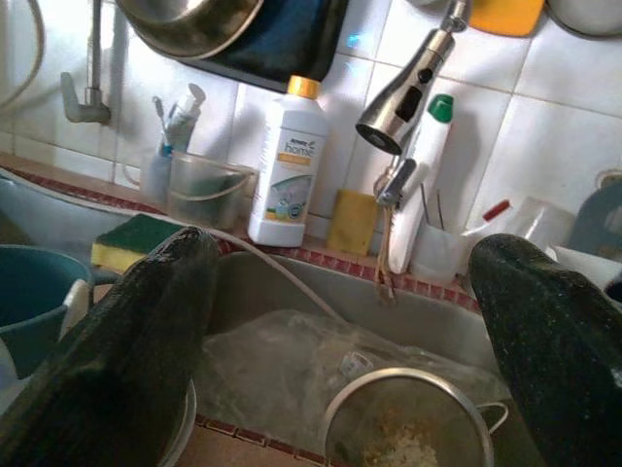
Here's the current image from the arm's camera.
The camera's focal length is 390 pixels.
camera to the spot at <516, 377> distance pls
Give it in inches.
3.2 inches.
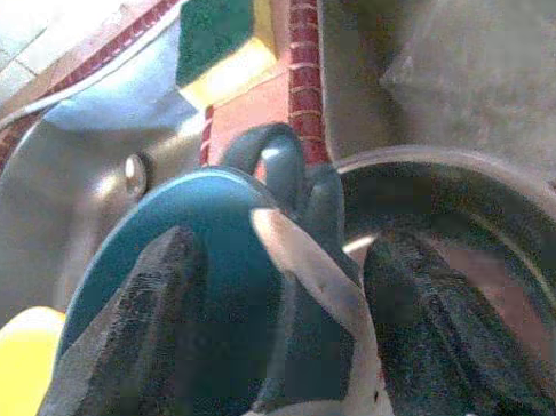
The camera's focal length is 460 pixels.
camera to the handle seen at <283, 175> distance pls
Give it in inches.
5.3 inches.
